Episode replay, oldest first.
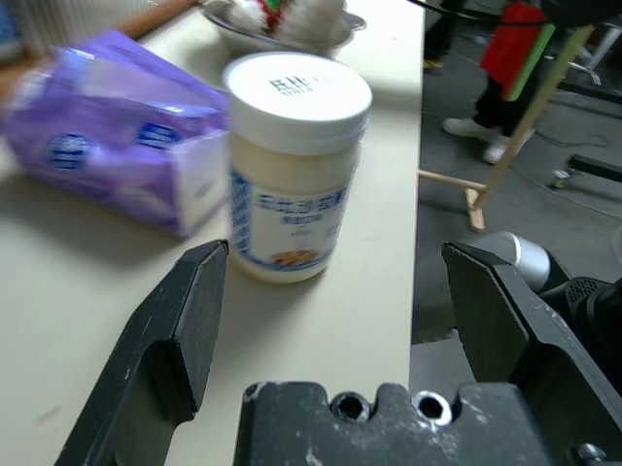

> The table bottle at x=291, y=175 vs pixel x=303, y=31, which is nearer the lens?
the table bottle at x=291, y=175
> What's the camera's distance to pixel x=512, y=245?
40.4 cm
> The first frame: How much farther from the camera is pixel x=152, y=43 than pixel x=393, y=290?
17.1 cm
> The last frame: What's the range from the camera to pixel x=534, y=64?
107.7 cm
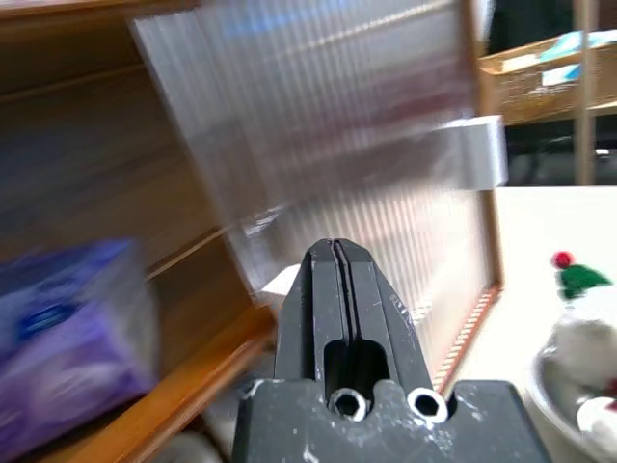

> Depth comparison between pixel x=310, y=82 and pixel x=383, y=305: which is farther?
pixel x=310, y=82
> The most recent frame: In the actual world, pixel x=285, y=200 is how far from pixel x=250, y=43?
6.5 cm
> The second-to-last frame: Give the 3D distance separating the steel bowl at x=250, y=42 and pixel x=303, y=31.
4.8 cm
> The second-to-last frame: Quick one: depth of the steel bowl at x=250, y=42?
33.8 cm
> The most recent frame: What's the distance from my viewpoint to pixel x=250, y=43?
15.1 cm
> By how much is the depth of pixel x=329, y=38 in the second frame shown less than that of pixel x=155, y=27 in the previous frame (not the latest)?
21.1 cm
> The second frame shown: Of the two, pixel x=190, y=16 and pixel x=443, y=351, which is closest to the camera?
pixel x=190, y=16
